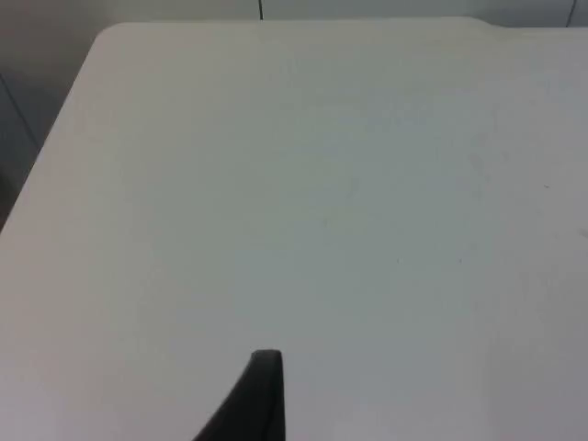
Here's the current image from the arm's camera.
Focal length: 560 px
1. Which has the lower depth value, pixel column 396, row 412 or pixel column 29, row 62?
Pixel column 396, row 412
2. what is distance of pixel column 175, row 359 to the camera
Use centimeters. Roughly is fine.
44 cm
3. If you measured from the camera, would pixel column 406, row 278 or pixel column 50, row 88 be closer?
Pixel column 406, row 278
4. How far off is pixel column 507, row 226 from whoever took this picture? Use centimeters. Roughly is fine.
52 cm
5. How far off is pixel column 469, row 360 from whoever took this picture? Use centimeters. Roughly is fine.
43 cm
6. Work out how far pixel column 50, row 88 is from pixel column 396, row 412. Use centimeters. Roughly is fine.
75 cm
